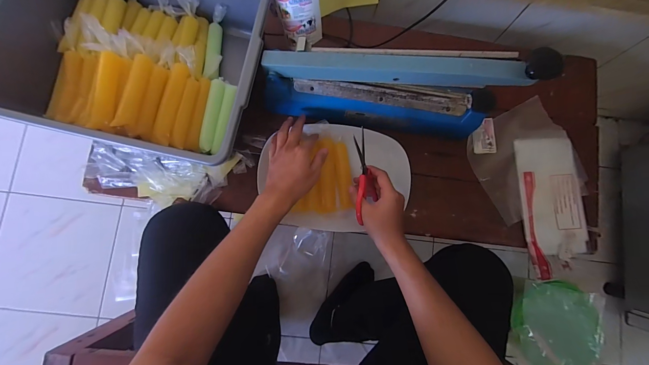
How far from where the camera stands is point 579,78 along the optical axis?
58.7 centimetres

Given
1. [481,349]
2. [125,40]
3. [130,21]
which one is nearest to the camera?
[481,349]

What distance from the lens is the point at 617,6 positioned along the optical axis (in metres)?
0.61

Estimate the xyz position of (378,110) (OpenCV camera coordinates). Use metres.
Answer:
(0.097, -0.129, 0.498)

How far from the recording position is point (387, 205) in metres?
0.43

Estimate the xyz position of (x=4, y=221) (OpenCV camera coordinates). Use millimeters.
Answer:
(-898, 109, 781)

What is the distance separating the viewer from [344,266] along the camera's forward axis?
2.653 ft

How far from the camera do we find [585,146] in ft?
1.86

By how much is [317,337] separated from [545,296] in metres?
0.56

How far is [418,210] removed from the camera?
1.787 ft

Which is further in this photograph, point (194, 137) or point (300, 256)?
point (300, 256)

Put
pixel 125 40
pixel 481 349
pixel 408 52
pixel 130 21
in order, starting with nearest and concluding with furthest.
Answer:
pixel 481 349, pixel 408 52, pixel 125 40, pixel 130 21

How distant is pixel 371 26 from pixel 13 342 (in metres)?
1.22

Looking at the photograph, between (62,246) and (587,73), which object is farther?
(62,246)

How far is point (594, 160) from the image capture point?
573 millimetres

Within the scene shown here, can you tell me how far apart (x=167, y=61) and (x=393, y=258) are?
20.14 inches

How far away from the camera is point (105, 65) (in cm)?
43.5

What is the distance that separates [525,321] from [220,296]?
2.252ft

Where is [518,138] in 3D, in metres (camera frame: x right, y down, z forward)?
(0.395, -0.089, 0.567)

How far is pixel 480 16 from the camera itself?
0.63 metres

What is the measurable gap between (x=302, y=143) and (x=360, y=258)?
1.527 ft

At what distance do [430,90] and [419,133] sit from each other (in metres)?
0.08
